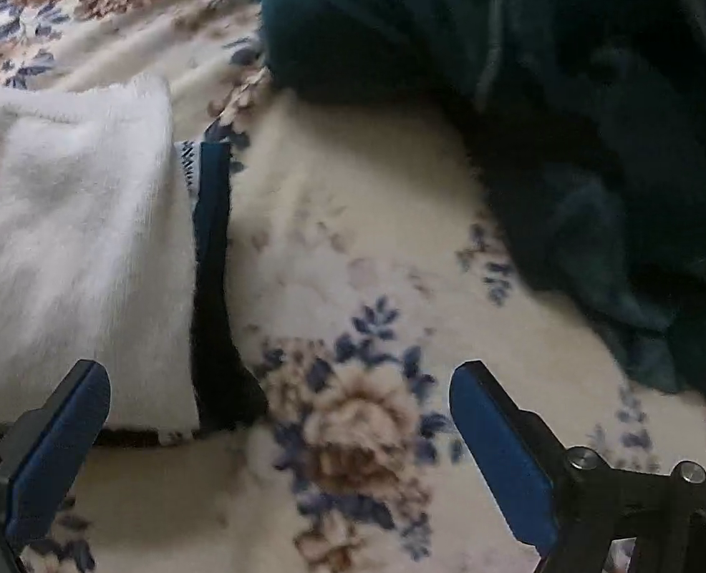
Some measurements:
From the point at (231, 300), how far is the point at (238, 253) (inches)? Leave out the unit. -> 1.9
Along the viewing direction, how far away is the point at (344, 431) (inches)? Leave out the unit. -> 15.2
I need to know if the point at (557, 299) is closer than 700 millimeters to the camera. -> Yes.
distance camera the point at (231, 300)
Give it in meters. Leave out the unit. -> 0.398
